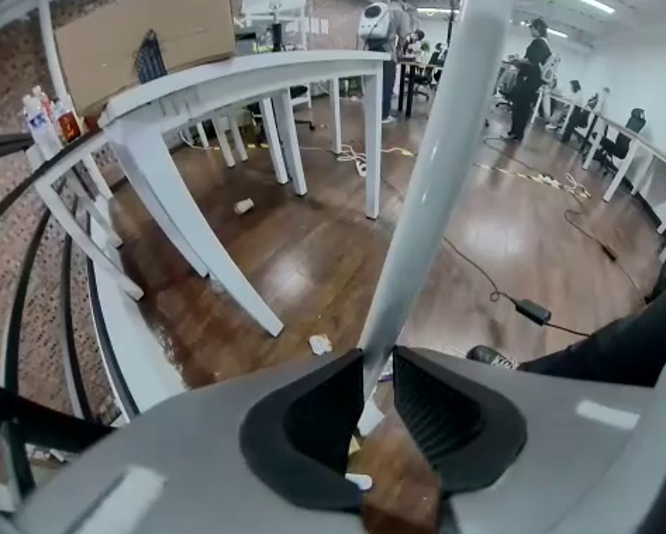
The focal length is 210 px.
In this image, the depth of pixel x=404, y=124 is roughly two hundred fifteen centimetres.
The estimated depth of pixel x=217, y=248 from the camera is forty-three centimetres.
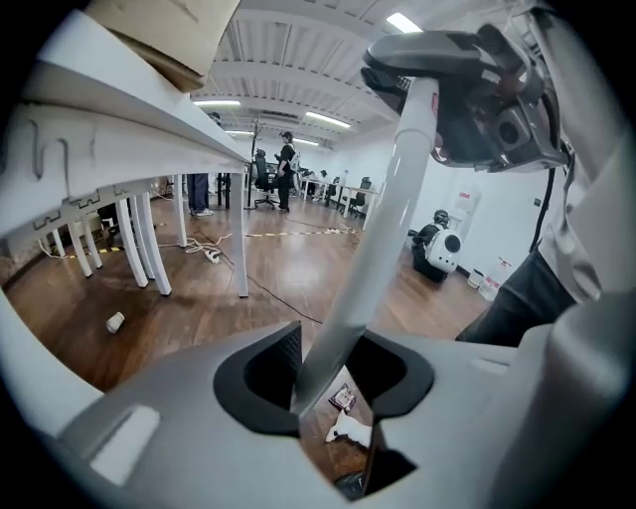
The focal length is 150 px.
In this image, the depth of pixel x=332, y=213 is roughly three hundred seventy-three centimetres.
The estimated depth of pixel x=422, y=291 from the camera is one hundred twenty-three centimetres.
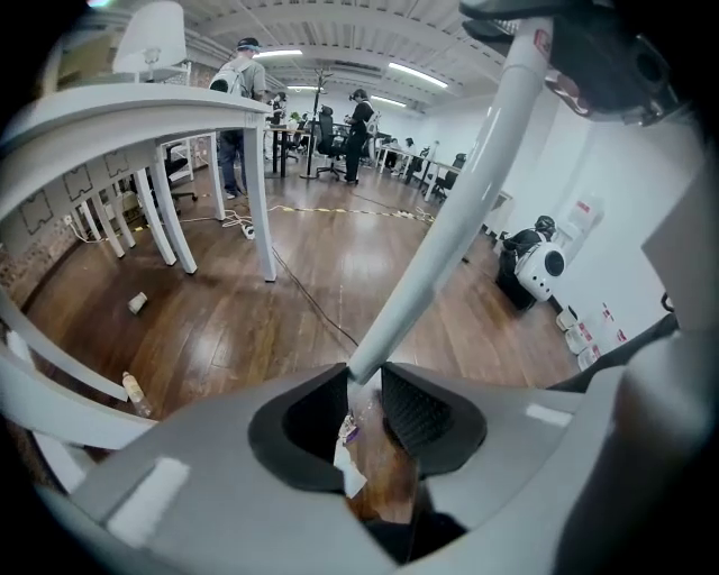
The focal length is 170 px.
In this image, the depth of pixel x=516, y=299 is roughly one hundred sixteen centimetres.
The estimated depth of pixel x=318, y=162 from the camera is three hundred fifty-three centimetres.
